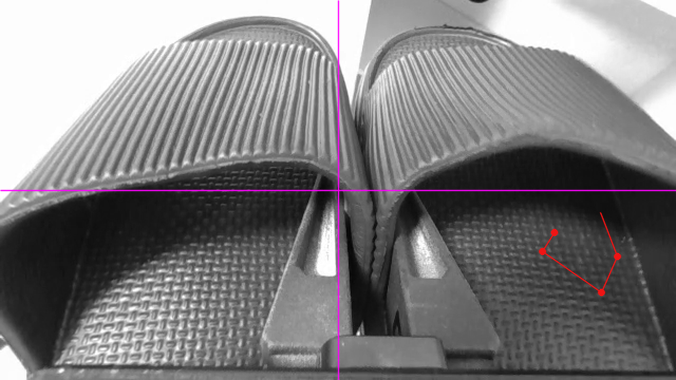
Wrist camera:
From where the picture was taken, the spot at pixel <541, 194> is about 11.6 cm away.
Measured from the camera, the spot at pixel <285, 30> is 17.5 cm away.
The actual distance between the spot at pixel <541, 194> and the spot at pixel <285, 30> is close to 14.0 cm.
